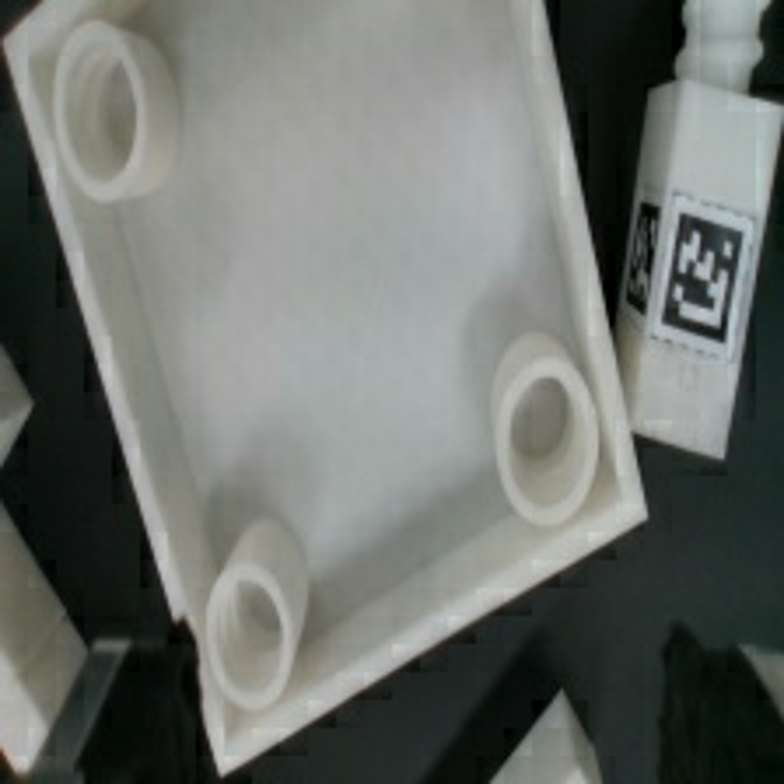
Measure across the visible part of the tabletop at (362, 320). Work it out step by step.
Real size ≈ 17.0 cm
Edge pixels: (106, 396), (592, 252)
Apparent size = √((592 - 106)² + (396 - 252)²) = 507 px
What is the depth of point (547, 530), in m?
0.192
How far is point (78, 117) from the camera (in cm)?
19.3
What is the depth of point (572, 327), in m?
0.203
